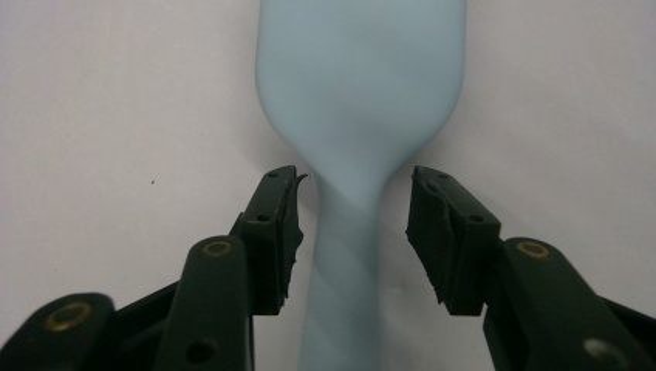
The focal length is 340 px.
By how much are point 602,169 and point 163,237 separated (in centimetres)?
18.2

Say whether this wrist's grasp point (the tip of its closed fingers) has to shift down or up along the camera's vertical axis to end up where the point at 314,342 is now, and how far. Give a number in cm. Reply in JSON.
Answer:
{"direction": "down", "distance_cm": 4.3}

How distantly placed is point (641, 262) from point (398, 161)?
0.11 meters

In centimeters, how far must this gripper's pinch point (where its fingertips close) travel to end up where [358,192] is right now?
1.4

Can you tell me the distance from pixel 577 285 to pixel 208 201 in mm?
129

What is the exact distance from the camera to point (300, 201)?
0.444 ft

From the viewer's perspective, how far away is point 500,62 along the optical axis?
14.4cm

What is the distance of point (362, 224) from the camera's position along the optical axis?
10.0 centimetres

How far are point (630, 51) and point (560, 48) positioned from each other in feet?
0.09

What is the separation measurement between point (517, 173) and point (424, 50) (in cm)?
7.4

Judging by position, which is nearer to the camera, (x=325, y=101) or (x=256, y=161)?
(x=325, y=101)

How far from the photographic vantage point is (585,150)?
13.4 cm

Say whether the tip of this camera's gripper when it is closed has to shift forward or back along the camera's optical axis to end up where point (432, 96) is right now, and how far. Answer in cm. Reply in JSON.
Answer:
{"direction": "back", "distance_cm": 1.8}

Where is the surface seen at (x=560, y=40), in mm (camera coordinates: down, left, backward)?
(-62, -100, -143)

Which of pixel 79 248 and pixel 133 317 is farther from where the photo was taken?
pixel 79 248

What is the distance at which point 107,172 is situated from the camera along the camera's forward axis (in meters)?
0.15

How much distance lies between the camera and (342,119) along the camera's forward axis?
96 mm

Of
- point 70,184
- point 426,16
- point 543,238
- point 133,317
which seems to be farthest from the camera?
point 70,184

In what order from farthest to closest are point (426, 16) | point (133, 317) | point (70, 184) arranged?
point (70, 184) > point (426, 16) > point (133, 317)

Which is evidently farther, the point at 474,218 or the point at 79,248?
the point at 79,248

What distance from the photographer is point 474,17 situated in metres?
0.15

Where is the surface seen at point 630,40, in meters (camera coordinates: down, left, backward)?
(-0.060, -0.127, -0.140)

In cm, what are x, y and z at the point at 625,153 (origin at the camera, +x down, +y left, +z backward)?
(-1.3, -11.9, -13.3)

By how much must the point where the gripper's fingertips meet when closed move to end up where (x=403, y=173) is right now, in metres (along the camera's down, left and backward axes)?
(-0.011, -0.023, -0.027)

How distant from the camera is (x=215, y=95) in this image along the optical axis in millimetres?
152

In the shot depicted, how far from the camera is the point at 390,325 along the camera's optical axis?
131mm

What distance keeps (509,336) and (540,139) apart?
103 millimetres
